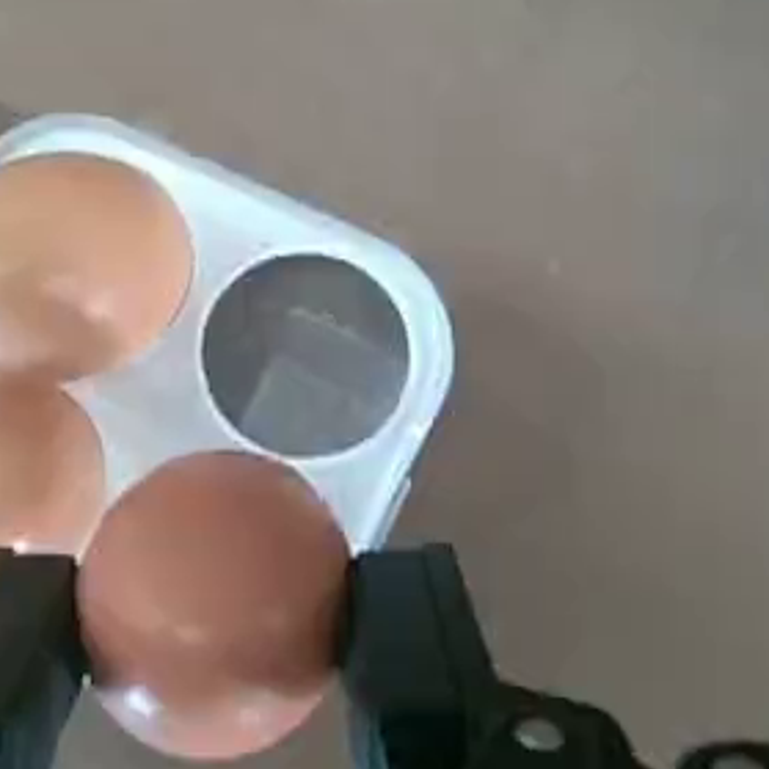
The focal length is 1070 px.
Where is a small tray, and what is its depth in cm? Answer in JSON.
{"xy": [307, 354], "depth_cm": 23.8}
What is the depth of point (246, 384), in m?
0.235
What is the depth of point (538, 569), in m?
0.241
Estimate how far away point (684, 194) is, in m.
0.231
